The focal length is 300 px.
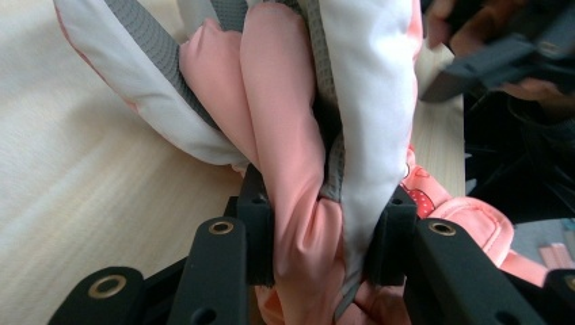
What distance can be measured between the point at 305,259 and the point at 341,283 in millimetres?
14

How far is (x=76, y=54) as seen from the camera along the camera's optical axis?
0.115 meters

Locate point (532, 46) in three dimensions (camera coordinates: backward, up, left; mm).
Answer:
(-115, 46, -96)

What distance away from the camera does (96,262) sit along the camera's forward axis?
0.313 feet

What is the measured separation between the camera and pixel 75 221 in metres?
0.096

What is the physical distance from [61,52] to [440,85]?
151mm

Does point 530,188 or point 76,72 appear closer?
point 76,72

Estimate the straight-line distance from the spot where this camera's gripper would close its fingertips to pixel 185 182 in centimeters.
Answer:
5.2

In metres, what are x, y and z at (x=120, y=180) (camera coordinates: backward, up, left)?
(-0.108, -0.007, 0.062)

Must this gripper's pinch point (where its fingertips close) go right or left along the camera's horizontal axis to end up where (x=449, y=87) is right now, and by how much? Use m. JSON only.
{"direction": "right", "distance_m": 0.056}

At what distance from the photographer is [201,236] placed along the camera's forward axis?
6.6 centimetres

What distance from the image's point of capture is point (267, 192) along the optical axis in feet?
0.256

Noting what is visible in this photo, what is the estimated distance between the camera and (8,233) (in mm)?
86

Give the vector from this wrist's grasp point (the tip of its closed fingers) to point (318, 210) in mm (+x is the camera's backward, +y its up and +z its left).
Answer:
(41, -4, 2)

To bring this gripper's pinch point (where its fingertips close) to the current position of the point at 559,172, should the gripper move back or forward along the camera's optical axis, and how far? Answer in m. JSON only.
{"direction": "forward", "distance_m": 0.198}

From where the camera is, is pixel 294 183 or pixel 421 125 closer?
pixel 294 183

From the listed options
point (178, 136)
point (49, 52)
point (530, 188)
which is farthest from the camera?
point (530, 188)

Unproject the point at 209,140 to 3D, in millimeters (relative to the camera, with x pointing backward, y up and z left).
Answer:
(-89, 7, 24)

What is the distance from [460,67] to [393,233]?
8.0cm

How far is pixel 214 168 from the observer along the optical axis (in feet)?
0.428

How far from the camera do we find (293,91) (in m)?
0.073

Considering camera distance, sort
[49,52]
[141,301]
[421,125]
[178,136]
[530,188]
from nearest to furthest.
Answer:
[141,301]
[178,136]
[49,52]
[421,125]
[530,188]

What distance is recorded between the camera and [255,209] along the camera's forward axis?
0.073m

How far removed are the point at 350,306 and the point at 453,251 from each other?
0.110 feet

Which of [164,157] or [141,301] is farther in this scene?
[164,157]

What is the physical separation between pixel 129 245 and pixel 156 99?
5.5 centimetres
